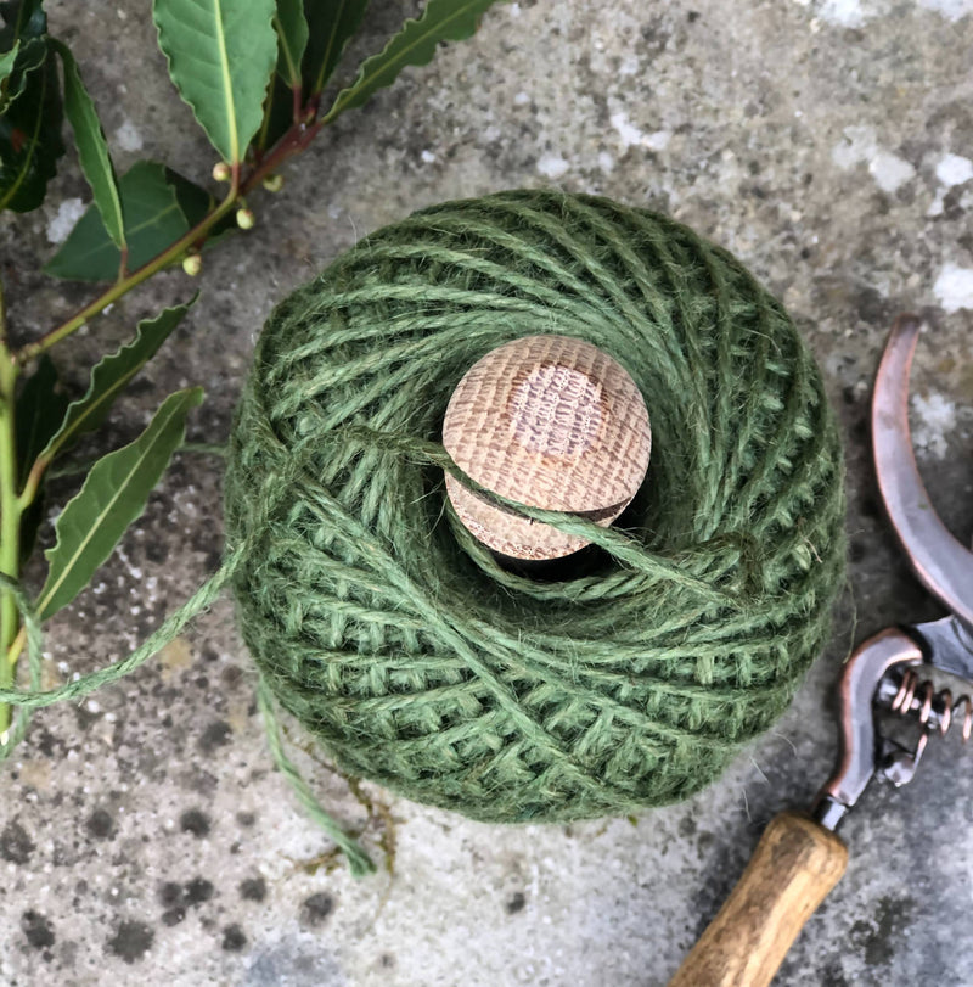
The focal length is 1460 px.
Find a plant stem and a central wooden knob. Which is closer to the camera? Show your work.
Plant stem: pixel (183, 242), depth ≈ 26.4 cm
Central wooden knob: pixel (545, 441), depth ≈ 20.7 cm
Compare the depths: 20.7 < 26.4
Closer to the camera: central wooden knob
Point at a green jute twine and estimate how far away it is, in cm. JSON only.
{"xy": [478, 624], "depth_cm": 21.2}
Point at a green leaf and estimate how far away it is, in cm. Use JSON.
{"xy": [112, 502], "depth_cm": 24.8}
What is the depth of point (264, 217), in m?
0.28
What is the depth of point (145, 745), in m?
0.28
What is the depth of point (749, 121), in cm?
28.3
